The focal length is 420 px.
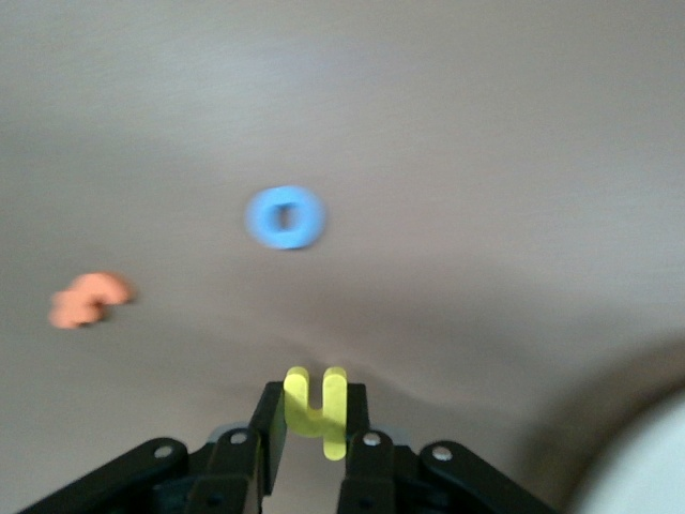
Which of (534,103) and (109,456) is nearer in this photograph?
(534,103)

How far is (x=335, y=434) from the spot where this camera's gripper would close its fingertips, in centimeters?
1.2

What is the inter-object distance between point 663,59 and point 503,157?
7.1 centimetres

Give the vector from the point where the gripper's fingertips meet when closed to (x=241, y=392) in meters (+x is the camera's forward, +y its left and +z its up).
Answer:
(0.019, 0.035, 0.001)

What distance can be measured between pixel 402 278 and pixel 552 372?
0.08 meters

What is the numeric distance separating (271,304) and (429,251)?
0.07m

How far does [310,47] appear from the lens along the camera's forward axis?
0.533ft

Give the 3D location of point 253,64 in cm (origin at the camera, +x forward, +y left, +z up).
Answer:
(16.4, 3.7, 7.7)

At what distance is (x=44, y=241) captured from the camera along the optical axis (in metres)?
0.18

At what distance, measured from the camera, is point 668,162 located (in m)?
0.17

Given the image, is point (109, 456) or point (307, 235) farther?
point (109, 456)

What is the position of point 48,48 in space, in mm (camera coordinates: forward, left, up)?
(165, 119, 84)

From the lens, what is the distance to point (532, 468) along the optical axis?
0.18 metres

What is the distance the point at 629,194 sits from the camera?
16.7cm

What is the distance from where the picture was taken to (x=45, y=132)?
0.556 ft

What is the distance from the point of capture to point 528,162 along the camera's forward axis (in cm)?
16.6

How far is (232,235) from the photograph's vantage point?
173 millimetres

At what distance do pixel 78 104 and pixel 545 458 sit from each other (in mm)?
249

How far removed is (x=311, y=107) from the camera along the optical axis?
0.17 metres

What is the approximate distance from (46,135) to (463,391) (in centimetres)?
20.6

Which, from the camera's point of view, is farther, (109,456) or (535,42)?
(109,456)

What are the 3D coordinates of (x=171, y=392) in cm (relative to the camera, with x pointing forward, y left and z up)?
(18.3, 7.7, -6.0)

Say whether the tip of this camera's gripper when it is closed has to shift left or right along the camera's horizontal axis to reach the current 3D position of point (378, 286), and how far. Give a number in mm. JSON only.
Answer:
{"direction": "right", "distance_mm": 25}

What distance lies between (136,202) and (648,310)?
0.22 meters

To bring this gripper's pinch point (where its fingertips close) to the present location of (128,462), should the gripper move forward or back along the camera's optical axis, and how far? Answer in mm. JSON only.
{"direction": "back", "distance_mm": 57}
